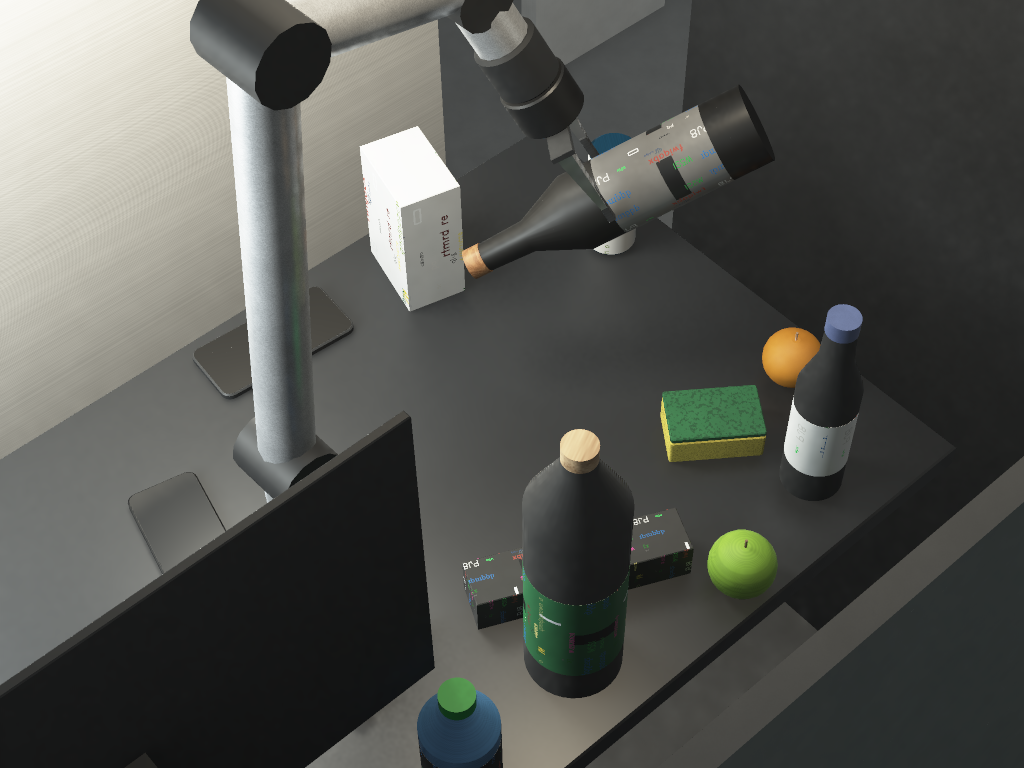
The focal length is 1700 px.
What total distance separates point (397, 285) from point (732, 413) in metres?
0.382

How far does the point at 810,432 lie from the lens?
1534 millimetres

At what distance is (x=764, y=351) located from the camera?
1680 millimetres

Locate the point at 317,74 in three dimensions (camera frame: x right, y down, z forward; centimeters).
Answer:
(-13.0, -20.7, 113.9)

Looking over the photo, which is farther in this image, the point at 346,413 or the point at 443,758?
the point at 346,413

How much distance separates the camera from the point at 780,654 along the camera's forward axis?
257.9cm

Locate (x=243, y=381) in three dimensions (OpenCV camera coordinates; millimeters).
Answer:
(-268, -2, 1699)

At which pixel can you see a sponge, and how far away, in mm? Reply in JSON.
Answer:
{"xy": [713, 423], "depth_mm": 1623}

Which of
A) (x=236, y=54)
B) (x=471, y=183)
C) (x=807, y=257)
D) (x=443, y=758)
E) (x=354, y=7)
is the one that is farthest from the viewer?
(x=807, y=257)

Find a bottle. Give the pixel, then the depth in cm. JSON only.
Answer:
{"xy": [576, 569], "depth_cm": 132.1}

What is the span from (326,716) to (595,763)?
1.229 m

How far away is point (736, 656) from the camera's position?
2.578 meters

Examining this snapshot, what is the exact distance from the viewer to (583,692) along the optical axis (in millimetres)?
1477

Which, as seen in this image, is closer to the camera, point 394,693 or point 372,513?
point 372,513

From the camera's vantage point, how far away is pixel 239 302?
6.813 ft

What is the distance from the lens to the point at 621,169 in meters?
1.538

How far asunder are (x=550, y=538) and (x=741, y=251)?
993 mm

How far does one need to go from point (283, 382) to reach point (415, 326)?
1.373 feet

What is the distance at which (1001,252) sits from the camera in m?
1.829
